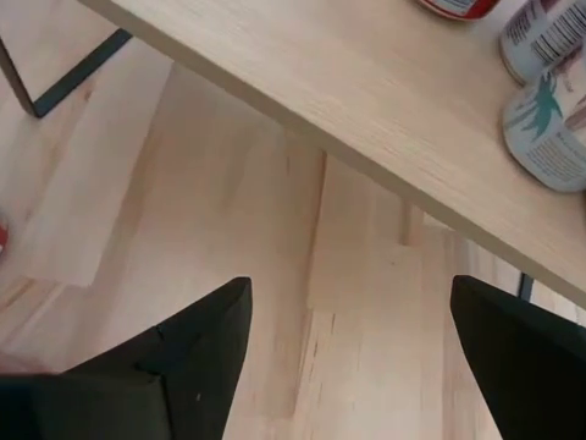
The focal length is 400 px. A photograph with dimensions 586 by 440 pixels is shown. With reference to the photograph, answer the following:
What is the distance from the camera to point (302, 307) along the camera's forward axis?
0.280 metres

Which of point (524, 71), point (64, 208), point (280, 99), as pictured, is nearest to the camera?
point (280, 99)

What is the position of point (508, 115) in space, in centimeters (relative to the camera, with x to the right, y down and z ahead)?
(10.5, -5.1, 18.5)

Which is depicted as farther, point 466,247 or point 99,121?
point 466,247

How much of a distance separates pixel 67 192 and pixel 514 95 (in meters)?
0.273

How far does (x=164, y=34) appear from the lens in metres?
0.160

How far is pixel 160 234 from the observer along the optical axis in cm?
27.4

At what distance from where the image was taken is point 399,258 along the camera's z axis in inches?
12.44

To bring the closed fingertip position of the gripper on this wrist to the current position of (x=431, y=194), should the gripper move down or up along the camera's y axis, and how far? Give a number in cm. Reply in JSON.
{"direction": "up", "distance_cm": 3.0}

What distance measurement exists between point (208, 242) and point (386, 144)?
0.516 ft

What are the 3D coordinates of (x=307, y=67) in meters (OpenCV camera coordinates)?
(0.006, -0.066, 0.172)

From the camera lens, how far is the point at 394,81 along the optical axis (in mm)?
184

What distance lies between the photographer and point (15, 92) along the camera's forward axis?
0.864ft

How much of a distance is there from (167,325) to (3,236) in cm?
21.7

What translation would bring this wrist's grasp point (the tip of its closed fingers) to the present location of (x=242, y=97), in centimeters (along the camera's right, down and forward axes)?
(-3.9, -7.0, 5.9)

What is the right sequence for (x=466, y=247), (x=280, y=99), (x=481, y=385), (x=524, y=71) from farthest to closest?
(x=466, y=247)
(x=524, y=71)
(x=280, y=99)
(x=481, y=385)

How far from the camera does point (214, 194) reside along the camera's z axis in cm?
29.4

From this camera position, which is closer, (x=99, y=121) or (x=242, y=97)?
(x=242, y=97)

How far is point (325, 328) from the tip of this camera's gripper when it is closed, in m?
0.180

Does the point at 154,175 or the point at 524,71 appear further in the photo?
the point at 154,175

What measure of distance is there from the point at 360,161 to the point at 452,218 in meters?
0.047

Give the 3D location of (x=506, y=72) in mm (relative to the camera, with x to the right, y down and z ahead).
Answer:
(117, -81, 208)

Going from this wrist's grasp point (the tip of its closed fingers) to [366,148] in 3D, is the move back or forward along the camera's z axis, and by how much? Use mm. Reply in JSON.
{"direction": "forward", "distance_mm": 57}

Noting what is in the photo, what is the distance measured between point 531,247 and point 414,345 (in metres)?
0.149

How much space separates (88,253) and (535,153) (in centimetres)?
25.9

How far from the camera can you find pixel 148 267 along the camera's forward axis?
0.264m

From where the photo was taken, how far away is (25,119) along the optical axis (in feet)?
0.917
